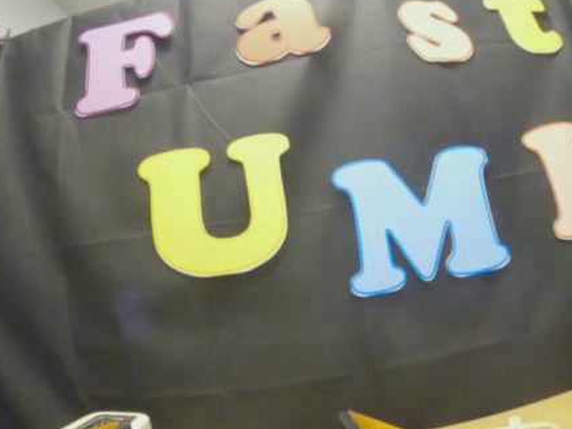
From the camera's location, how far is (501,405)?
0.815 metres

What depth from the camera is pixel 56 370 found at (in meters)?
0.859

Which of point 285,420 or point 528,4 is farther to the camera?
point 528,4

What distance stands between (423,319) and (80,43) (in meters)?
1.325

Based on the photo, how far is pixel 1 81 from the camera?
107.3 centimetres

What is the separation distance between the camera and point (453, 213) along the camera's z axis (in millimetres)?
953

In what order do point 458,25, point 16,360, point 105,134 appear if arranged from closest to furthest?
point 16,360, point 105,134, point 458,25

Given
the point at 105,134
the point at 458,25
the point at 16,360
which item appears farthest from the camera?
the point at 458,25

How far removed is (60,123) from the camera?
1.026 metres

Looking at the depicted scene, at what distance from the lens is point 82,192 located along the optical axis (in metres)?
0.971

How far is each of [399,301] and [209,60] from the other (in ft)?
2.821

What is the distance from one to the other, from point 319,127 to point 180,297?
1.857 ft

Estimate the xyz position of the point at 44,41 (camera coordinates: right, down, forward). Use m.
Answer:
(-0.788, -0.665, 1.136)

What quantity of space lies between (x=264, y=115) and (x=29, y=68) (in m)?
0.799

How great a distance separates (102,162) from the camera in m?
0.995

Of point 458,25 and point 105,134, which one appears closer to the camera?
point 105,134

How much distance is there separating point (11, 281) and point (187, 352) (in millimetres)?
491

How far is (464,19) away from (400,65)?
1.149ft

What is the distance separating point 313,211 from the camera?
3.175ft

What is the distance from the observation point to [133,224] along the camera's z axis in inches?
37.48

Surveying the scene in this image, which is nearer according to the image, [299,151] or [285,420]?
[285,420]

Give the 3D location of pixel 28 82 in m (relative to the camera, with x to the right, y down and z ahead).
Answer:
(-0.784, -0.470, 1.074)

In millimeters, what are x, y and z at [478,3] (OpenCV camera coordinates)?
(667, -788, 1148)
